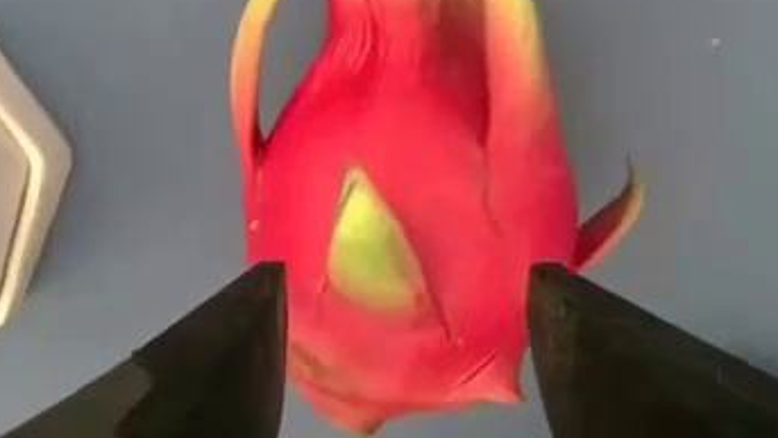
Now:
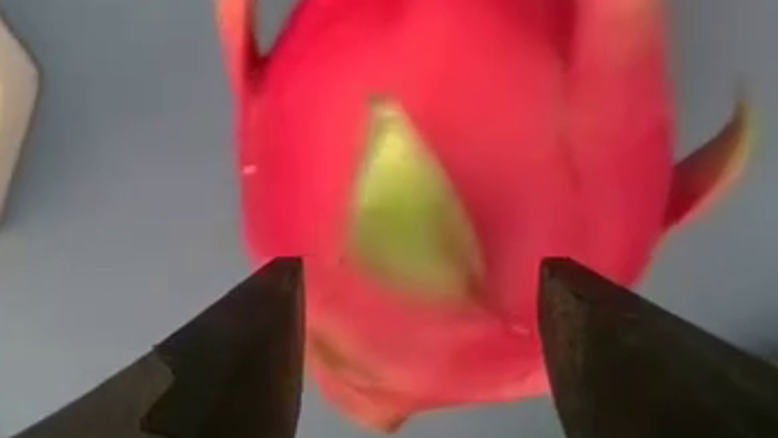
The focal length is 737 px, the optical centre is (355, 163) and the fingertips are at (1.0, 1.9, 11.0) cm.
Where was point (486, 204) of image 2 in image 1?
[431, 248]
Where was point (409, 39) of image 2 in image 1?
[372, 125]
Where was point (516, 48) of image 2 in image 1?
[449, 132]
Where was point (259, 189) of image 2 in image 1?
[260, 239]
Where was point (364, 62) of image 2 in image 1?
[339, 142]
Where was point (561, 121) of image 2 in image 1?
[484, 186]
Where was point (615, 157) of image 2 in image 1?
[522, 213]
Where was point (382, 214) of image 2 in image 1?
[354, 253]
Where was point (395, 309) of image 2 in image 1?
[366, 325]
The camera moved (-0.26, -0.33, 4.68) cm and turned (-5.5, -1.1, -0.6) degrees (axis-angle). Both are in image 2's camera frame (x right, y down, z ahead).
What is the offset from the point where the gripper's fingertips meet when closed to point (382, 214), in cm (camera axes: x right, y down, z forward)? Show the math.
Same point in image 1: (354, 253)
Lens distortion: small
With the camera's turn undone = (354, 253) rotated by (5.5, 1.1, 0.6) degrees = (368, 182)
Disparity in y = 182 - 214 = -32 px
Pixels from centre = 182 - 163 = 19 px
Depth = (focal length · move down - pixels from centre · move ahead) / disparity = (737 · (-0.33) - 19 · 4.68) / (-32) = (-243.21 - 88.92) / (-32) = -332.13 / (-32) = 10.4 cm
Right of the camera = (x - centre x) · depth / focal length = (382 - 355) · 10.4 / 737 = 0.4 cm
Down from the camera = (y - centre y) · depth / focal length = (214 - 163) · 10.4 / 737 = 0.7 cm
From the fingertips = (right, down, depth) - fingertips = (0.4, 0.7, 10.4) - (1.0, 1.9, 11.0) = (-0.6, -1.2, -0.6) cm
Is that point where the fingertips would close? maybe
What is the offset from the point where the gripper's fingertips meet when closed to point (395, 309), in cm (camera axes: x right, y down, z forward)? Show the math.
Same point in image 1: (366, 325)
Lens distortion: small
With the camera's turn undone = (366, 325) rotated by (5.5, 1.1, 0.6) degrees = (379, 252)
Disparity in y = 252 - 309 = -57 px
Pixels from centre = 252 - 163 = 89 px
Depth = (focal length · move down - pixels from centre · move ahead) / disparity = (737 · (-0.33) - 89 · 4.68) / (-57) = (-243.21 - 416.52) / (-57) = -659.73 / (-57) = 11.6 cm
Right of the camera = (x - centre x) · depth / focal length = (395 - 355) · 11.6 / 737 = 0.6 cm
Down from the camera = (y - centre y) · depth / focal length = (309 - 163) · 11.6 / 737 = 2.3 cm
From the fingertips = (right, down, depth) - fingertips = (0.6, 2.3, 11.6) - (1.0, 1.9, 11.0) = (-0.4, 0.4, 0.6) cm
Is that point where the fingertips would close? yes
